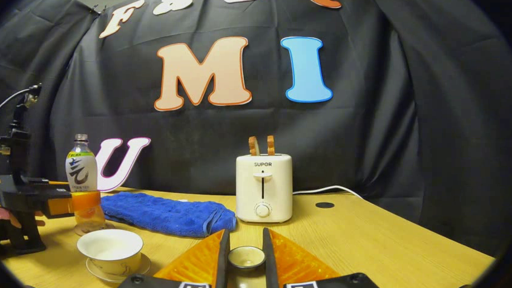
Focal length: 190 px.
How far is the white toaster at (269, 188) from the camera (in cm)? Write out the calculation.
Physical size ≈ 12.7 cm
Endpoints: (236, 188), (292, 188)
Size in pixels = 292 − 236 = 56 px
Depth = focal length × physical size / size in pixels = 190 × 12.7 / 56 = 43.1 cm
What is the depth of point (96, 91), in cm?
70.8
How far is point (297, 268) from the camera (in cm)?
8.3
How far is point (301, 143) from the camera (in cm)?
64.7
